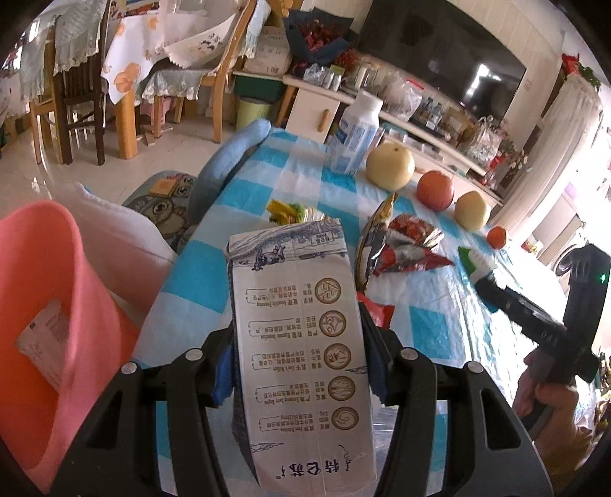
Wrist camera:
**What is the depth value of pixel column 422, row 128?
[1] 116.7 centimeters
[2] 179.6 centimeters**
[1] 116.7 centimeters

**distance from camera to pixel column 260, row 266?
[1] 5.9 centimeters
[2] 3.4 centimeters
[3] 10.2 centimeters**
[3] 10.2 centimeters

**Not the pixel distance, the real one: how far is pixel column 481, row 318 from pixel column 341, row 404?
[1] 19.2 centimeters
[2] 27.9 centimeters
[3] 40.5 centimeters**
[2] 27.9 centimeters

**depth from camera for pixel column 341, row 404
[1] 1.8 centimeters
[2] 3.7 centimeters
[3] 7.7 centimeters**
[3] 7.7 centimeters

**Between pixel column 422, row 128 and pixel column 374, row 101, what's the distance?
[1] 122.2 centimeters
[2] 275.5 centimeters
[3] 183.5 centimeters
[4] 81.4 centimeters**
[1] 122.2 centimeters

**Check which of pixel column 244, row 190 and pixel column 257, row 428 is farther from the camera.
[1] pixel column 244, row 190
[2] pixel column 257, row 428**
[1] pixel column 244, row 190

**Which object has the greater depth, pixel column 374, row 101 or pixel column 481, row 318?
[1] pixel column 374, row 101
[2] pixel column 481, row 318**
[1] pixel column 374, row 101

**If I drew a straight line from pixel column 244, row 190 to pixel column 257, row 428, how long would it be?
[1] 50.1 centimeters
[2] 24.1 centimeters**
[2] 24.1 centimeters

